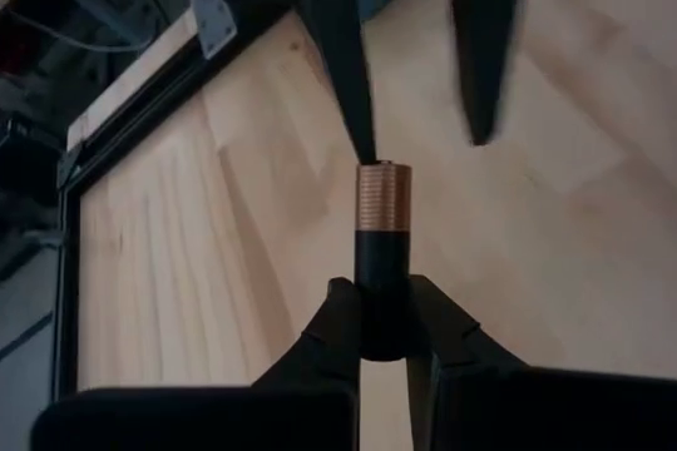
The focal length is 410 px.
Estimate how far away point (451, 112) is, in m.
0.304
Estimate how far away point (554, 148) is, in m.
0.256
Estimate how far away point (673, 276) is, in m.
0.204
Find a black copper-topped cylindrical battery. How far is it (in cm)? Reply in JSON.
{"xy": [384, 177], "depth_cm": 10.0}
